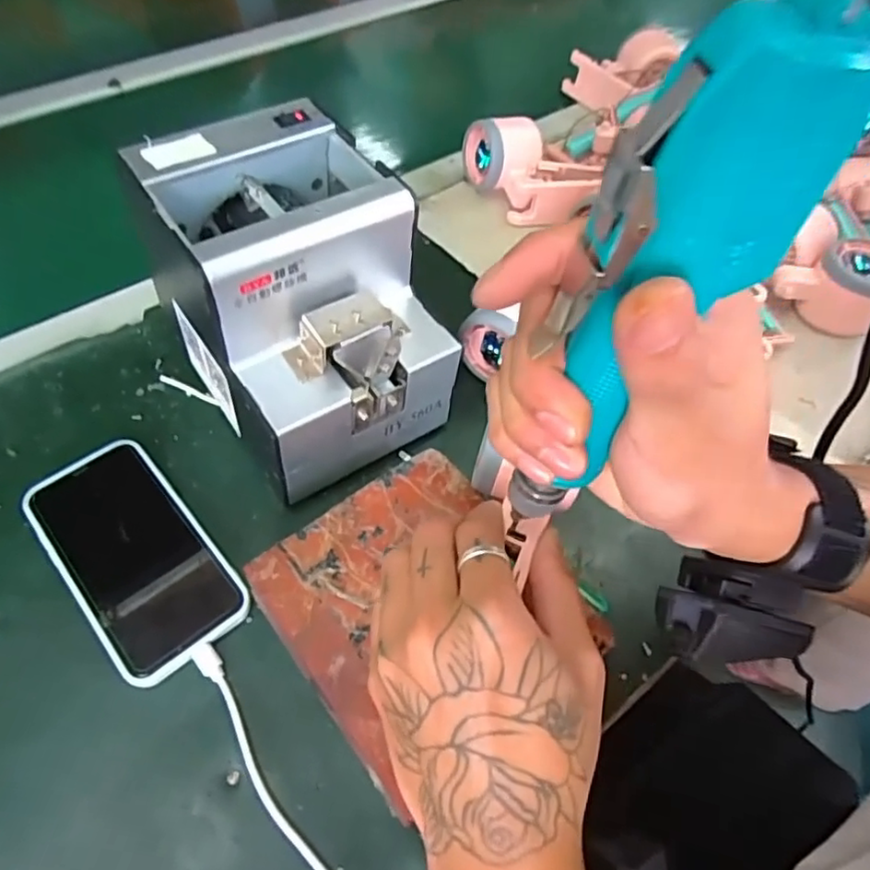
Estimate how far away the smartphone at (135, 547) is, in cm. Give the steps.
Opposite edges: (69, 465), (189, 661)
Actual size parallel to the image plane: about 13.0 cm
Apparent size = sqrt((189 - 69)^2 + (661 - 465)^2) = 230 px
Focal length: about 640 px
Depth = focal length * actual size / apparent size = 640 * 13.0 / 230 = 36.2 cm
